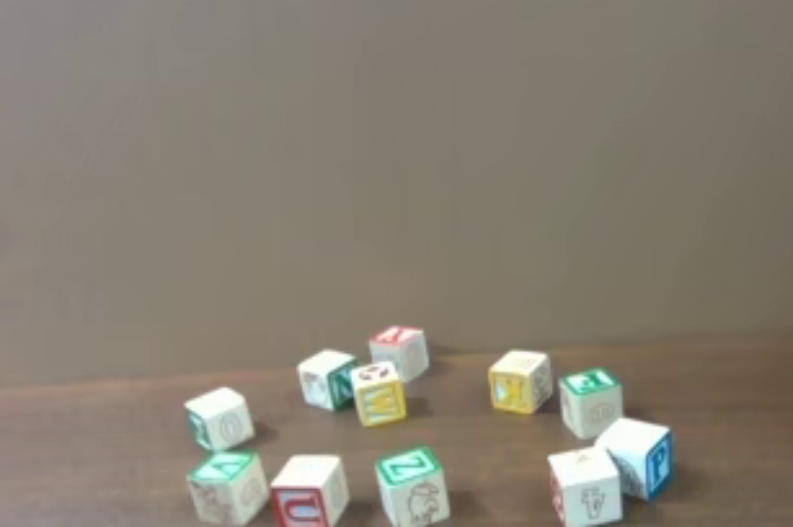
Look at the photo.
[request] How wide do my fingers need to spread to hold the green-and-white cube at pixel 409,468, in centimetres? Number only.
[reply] 3
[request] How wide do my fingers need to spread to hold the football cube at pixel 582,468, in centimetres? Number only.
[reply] 3
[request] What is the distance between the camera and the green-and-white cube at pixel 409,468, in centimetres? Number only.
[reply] 44
